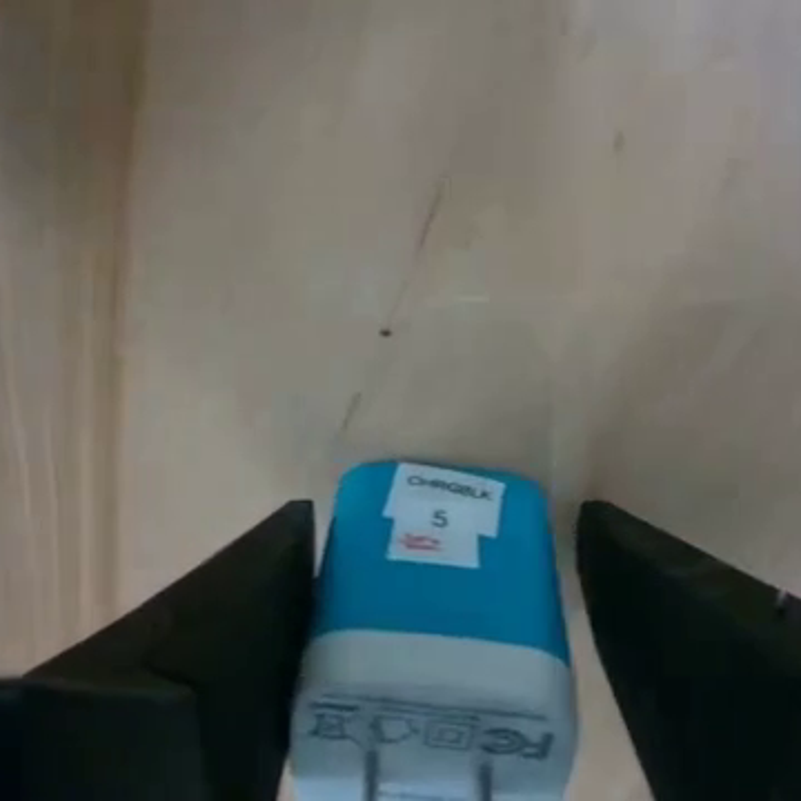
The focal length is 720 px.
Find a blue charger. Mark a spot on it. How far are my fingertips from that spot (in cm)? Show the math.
Where the fingertips would meet: at (451, 532), depth ≈ 11.0 cm
Blue charger: at (439, 628), depth ≈ 7.9 cm
Ahead = object depth - fingertip depth = 7.9 - 11.0 = -3.1 cm
Right of the fingertips ≈ -0.4 cm
Down from the fingertips ≈ 0.5 cm
Straight-line distance = sqrt(ahead^2 + right^2 + down^2) = sqrt((-3.1)^2 + (-0.4)^2 + 0.5^2) = 3.2 cm
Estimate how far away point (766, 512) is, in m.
0.104
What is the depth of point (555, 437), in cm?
9.9
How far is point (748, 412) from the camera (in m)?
0.095
